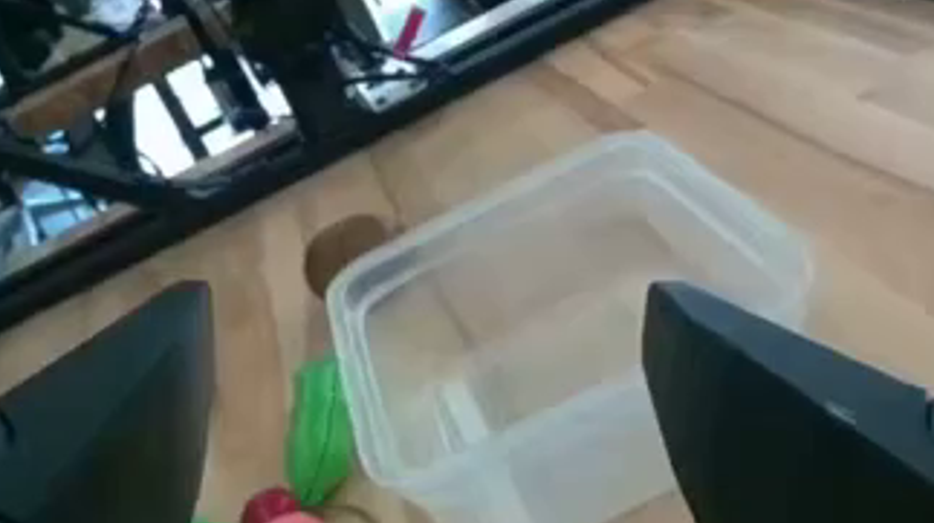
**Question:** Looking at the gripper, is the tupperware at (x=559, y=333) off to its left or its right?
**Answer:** right

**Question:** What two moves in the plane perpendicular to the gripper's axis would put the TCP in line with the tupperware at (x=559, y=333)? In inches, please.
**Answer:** right 3 and down 7

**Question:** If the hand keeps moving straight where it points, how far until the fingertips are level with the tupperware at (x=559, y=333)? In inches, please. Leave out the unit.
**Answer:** 11

